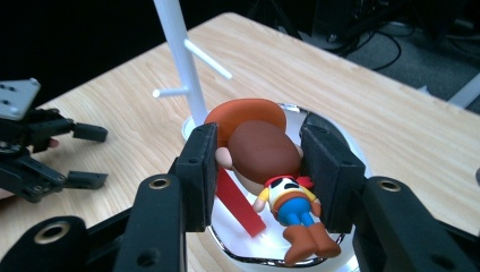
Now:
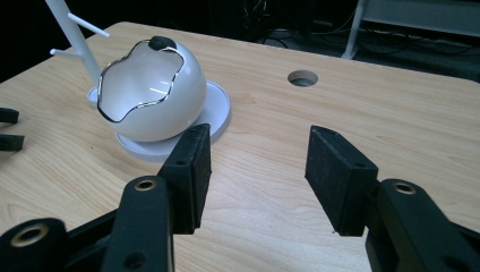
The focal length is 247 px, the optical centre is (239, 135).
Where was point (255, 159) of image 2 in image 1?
out of view
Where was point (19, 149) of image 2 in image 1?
[100, 186]
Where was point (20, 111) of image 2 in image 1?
[110, 127]
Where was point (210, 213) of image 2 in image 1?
out of view
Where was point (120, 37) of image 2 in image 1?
[227, 37]
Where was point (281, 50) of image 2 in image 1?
[460, 112]
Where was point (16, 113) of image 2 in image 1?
[105, 133]
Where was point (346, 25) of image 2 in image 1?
out of view
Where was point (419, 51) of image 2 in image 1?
out of view
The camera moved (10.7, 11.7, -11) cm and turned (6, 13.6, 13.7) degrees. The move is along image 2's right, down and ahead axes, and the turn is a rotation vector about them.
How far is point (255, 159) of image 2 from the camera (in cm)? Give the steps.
Same point in image 1: out of view, so can't triangulate
Depth by eye ~ 30.2 cm
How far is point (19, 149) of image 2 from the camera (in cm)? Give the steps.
Same point in image 1: (100, 186)
Lens distortion: small
With the camera's turn undone = (100, 186) rotated by (-6, -13.6, -13.7) degrees = (26, 273)
Disparity in y = 273 - 149 = 124 px
Pixels from centre = 273 - 135 = 138 px
Depth = (focal length * move down - pixels from centre * move ahead) / disparity = (247 * 11.7 - 138 * (-11)) / 124 = (2889.9 - (-1518)) / 124 = 4407.9 / 124 = 35.5 cm
